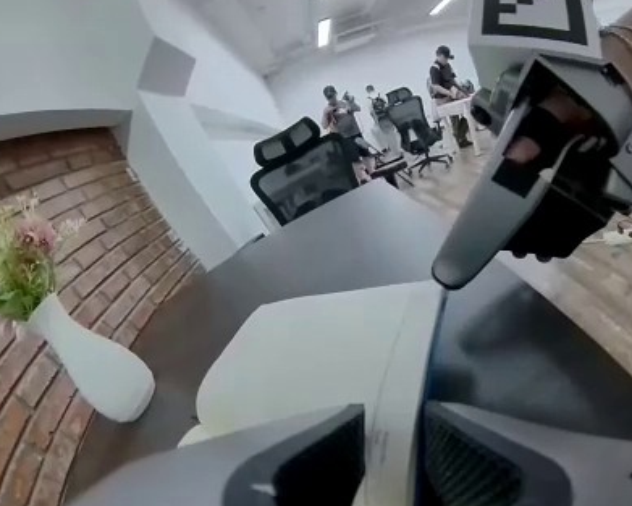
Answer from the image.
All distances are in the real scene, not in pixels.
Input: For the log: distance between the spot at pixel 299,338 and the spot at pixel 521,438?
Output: It's about 164 mm.
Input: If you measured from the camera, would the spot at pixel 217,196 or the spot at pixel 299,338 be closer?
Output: That would be the spot at pixel 299,338.
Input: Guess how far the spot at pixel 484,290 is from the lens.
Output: Roughly 158 mm.
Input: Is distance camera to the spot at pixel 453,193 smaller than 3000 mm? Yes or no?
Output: Yes
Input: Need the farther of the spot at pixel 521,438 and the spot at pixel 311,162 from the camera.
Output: The spot at pixel 311,162 is the more distant one.
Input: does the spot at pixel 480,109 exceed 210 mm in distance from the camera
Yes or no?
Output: No
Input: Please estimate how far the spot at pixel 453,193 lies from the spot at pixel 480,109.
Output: Approximately 2384 mm.
